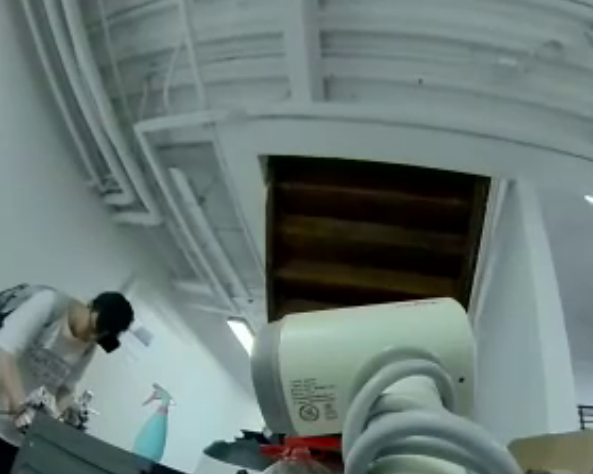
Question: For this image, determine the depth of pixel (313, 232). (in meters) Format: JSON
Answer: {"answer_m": 2.01}

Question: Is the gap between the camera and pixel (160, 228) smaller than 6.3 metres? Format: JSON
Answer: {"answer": true}

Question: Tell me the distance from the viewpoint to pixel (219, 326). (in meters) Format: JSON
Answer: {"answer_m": 3.66}

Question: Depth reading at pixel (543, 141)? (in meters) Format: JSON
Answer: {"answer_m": 1.21}

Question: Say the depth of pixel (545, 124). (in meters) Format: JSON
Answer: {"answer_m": 1.34}

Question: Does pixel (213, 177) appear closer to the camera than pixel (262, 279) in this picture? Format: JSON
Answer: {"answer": true}

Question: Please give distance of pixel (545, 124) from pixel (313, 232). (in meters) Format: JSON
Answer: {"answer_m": 1.44}

